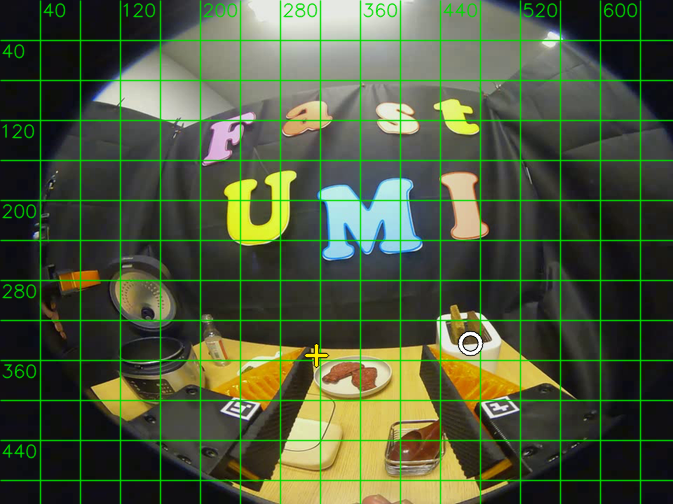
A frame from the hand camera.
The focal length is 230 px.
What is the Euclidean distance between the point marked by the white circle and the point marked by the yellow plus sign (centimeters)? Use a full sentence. In the real scene, the point marked by the white circle and the point marked by the yellow plus sign are separated by 49.7 centimetres, point to point.
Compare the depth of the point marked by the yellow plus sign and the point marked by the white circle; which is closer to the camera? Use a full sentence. Measured from the camera, the closer of the point marked by the yellow plus sign and the point marked by the white circle is the point marked by the white circle.
